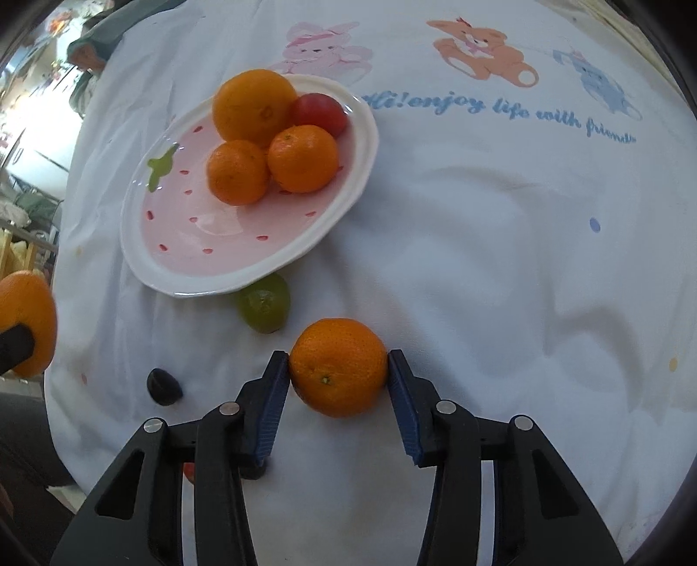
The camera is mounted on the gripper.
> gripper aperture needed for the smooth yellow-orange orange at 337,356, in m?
0.042 m
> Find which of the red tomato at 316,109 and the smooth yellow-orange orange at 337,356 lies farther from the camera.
the red tomato
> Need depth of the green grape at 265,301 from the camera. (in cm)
13.2 cm
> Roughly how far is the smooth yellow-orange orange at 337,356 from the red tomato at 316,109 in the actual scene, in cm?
14.7 cm
